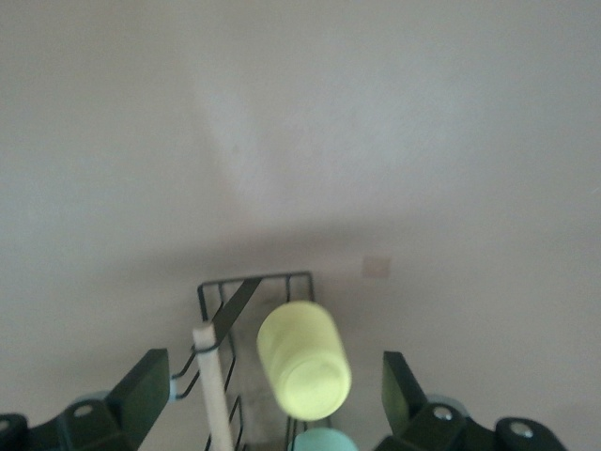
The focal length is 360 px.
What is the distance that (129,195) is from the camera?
417mm

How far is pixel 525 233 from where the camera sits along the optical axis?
386mm

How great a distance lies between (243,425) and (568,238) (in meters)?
0.428

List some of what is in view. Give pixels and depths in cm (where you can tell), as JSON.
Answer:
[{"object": "mint cup", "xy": [324, 440]}, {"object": "yellow cup", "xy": [302, 357], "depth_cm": 26.8}, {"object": "rack", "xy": [219, 299]}]

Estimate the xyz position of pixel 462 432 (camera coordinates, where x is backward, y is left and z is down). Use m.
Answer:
(-0.098, -0.044, 0.056)

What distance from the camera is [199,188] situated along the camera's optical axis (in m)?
0.409

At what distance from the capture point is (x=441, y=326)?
0.406 meters

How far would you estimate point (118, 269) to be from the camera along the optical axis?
16.92 inches

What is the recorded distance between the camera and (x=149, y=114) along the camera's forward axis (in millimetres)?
403

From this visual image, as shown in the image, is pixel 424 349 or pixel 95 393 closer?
pixel 424 349

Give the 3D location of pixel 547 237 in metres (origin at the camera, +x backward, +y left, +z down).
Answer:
(-0.384, -0.261, 0.011)

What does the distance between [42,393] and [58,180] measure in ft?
0.895

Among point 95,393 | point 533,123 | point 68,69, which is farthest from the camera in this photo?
point 95,393

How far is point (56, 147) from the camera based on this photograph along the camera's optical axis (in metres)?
0.416

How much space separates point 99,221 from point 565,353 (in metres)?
0.551

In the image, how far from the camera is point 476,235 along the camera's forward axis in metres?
0.390

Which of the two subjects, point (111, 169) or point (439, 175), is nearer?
point (439, 175)

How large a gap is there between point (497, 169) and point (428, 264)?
123 millimetres
